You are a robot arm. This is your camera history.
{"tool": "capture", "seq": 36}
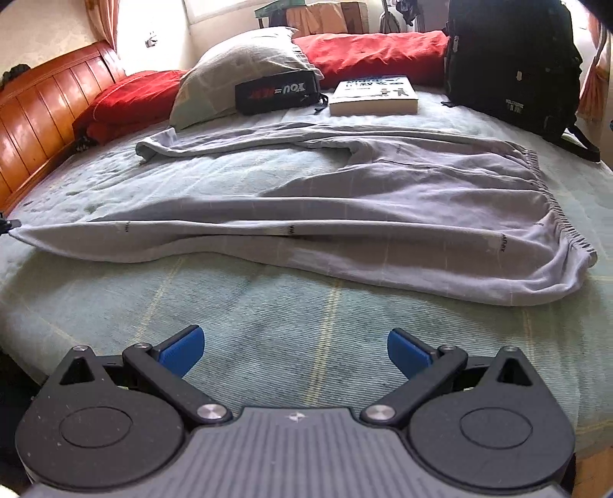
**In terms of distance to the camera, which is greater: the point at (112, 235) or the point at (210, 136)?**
The point at (210, 136).

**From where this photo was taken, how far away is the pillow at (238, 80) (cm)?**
Approximately 62.0 cm.

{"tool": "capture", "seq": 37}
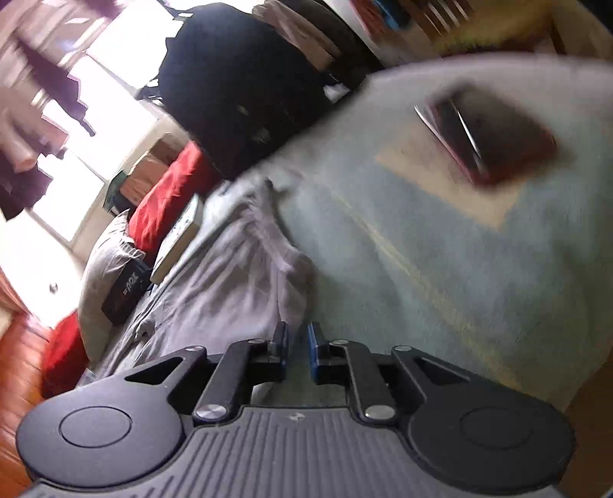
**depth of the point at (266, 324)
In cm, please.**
Approximately 21.6 cm.

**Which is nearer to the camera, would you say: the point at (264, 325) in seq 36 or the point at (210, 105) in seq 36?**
The point at (264, 325) in seq 36.

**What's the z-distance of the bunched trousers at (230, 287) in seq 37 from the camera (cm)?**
Approximately 28.5 cm.

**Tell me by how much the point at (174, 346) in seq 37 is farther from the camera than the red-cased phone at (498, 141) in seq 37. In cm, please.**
Approximately 13.5 cm.

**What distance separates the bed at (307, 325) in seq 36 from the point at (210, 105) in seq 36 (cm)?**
Approximately 69.0 cm.

